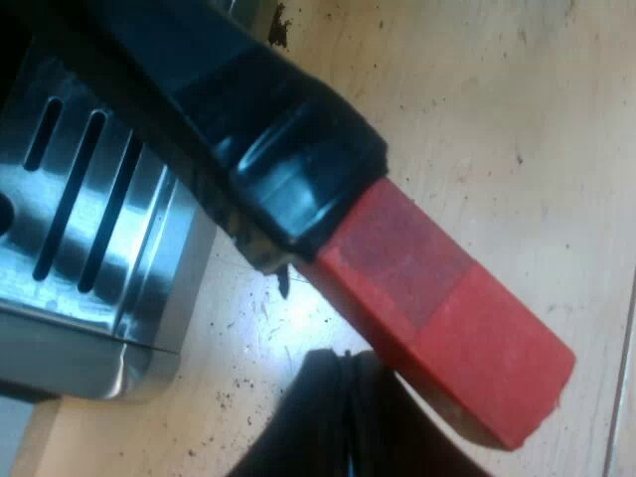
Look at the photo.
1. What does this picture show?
A close-up of a light wooden surface with dark specks, a red block-shaped piece at the end of a black part, a slotted shiny metal object on the left, and a dark blurry shape at the bottom.
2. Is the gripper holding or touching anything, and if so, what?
It's unclear; a red block-shaped piece is close to it.
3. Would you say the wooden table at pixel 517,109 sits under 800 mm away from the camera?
Yes.
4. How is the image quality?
Somewhat blurry, with bright glare on the surface.
